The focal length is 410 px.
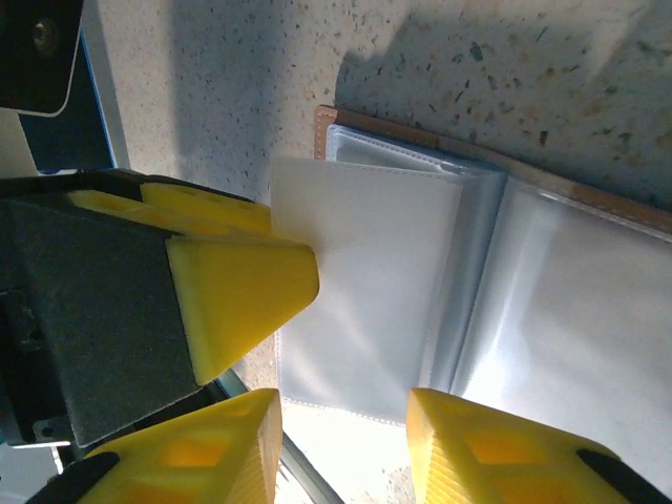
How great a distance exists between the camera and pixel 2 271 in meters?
0.091

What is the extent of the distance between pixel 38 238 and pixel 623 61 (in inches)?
5.00

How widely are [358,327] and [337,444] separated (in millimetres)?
142

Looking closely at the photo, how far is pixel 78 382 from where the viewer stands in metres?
0.092

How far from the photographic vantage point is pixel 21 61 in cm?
11.0

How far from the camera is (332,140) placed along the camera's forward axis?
14.7 cm

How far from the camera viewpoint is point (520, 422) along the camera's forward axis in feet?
0.235

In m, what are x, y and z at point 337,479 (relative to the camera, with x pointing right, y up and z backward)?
(0.000, -0.139, -0.255)

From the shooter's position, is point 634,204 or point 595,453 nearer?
point 595,453

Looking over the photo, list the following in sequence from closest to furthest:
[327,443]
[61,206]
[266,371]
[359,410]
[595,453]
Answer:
[595,453] < [61,206] < [359,410] < [327,443] < [266,371]

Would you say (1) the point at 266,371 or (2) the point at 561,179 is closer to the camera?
(2) the point at 561,179

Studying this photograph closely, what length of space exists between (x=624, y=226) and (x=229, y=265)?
0.086m

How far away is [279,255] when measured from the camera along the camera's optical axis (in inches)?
3.98

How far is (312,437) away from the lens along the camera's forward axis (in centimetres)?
26.8

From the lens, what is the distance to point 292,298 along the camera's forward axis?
0.346 feet

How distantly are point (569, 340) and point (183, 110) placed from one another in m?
0.277

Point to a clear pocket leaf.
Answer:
(368,295)

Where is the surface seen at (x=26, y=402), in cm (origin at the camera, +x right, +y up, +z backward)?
(-7.8, -3.7, -10.3)
